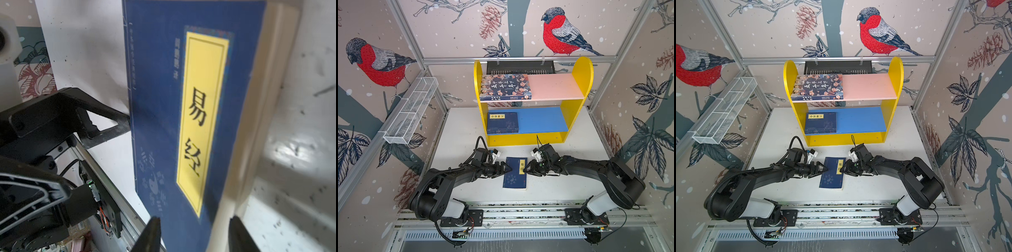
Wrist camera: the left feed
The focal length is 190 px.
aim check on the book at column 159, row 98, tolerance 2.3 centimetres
nope
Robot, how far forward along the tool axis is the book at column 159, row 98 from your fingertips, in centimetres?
5.7
